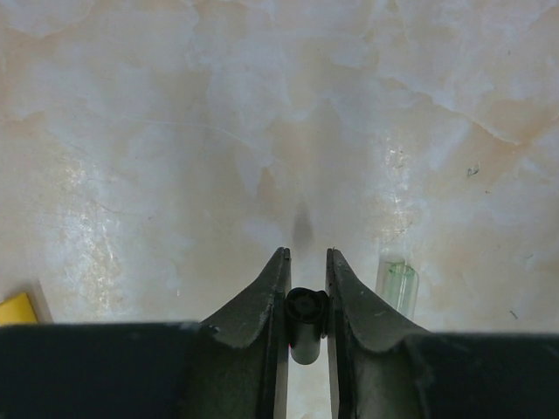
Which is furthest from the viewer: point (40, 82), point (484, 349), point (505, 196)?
point (505, 196)

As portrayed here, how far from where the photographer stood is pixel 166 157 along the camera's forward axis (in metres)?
0.154

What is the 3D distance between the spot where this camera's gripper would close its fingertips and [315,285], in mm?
30

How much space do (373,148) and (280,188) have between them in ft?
0.140

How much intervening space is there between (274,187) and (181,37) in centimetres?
6.6

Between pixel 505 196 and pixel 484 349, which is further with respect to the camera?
pixel 505 196

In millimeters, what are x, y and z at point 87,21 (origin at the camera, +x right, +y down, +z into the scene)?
(-68, -67, 139)

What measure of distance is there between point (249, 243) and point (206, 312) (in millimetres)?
39

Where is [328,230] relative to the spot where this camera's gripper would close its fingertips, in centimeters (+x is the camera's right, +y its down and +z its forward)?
(1.0, -1.0, 1.7)

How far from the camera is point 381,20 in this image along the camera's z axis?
0.469ft

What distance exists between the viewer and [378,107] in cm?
15.2

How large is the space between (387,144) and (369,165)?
11mm

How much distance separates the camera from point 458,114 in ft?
0.506

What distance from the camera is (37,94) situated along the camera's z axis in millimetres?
145

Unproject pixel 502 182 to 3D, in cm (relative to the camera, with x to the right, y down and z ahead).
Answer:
(10.2, -1.3, 16.4)

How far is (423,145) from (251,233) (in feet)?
0.273

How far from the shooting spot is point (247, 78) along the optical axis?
14.7 centimetres

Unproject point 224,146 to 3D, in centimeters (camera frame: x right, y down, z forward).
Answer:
(-2.2, -2.5, 15.4)

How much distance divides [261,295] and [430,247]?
0.106 meters

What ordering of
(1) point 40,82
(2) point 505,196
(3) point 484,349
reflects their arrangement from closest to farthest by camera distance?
(3) point 484,349 < (1) point 40,82 < (2) point 505,196

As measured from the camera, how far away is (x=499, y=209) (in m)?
0.168

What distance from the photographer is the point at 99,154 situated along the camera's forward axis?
152 millimetres

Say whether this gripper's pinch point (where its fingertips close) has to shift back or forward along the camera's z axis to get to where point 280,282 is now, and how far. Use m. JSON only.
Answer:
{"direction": "back", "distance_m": 0.043}

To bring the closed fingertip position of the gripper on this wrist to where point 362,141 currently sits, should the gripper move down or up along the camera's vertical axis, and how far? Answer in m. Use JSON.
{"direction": "up", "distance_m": 0.048}

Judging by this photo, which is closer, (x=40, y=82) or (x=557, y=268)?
(x=40, y=82)

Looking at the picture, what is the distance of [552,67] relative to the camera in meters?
0.151

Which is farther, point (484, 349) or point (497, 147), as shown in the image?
point (497, 147)
